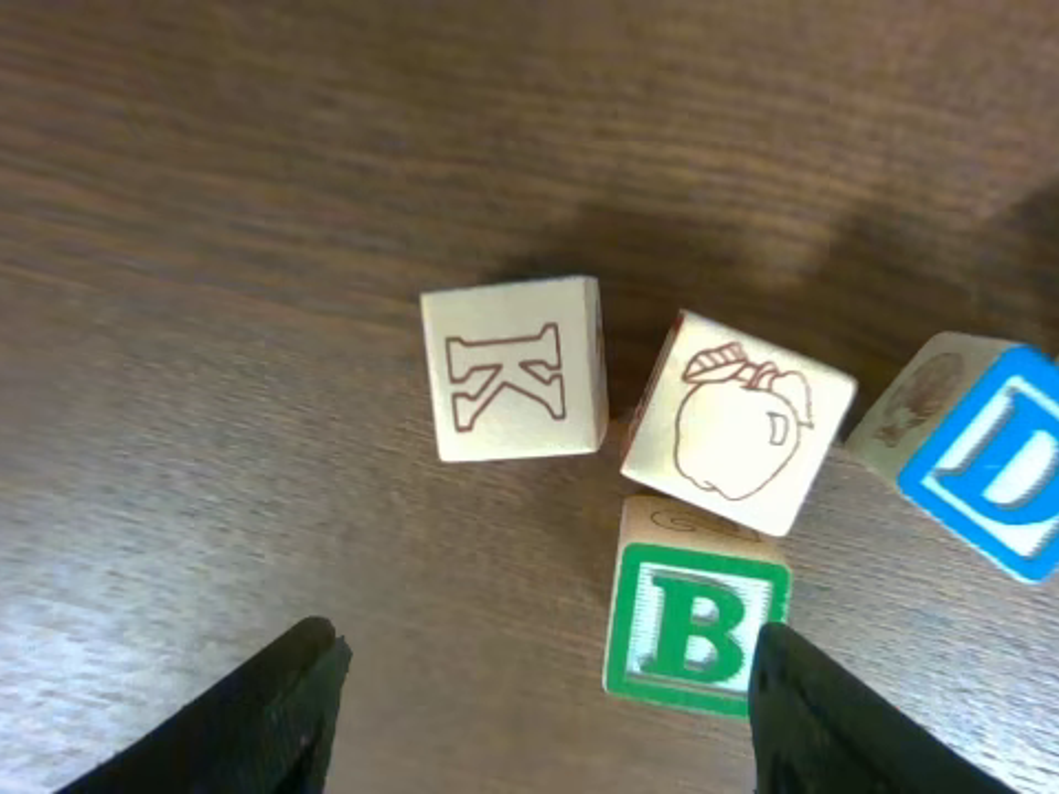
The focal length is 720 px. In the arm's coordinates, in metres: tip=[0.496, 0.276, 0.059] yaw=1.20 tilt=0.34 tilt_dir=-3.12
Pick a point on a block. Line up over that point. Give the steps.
Block: pixel (515, 351)
Spot straight below the gripper: (580, 517)
Gap right in the picture ≈ -0.009 m
Gap up in the picture ≈ 0.038 m
Picture right, in the arm's axes = (cos(yaw), sin(yaw)) = (cos(1.20), sin(1.20)) = (0.362, 0.932)
Picture up, in the arm's axes = (-sin(yaw), cos(yaw)) = (-0.932, 0.362)
Move = gap right × picture right + gap up × picture up = -0.009 × (0.362, 0.932) + 0.038 × (-0.932, 0.362) = (-0.039, 0.005) m
New position = tip + move = (0.496, 0.276) + (-0.039, 0.005) = (0.457, 0.281) m
Length of the move = √((-0.039)² + 0.005²) = 0.039 m
Lined up before moving (within 0.02 m)? 0.039 ≥ 0.02, so no
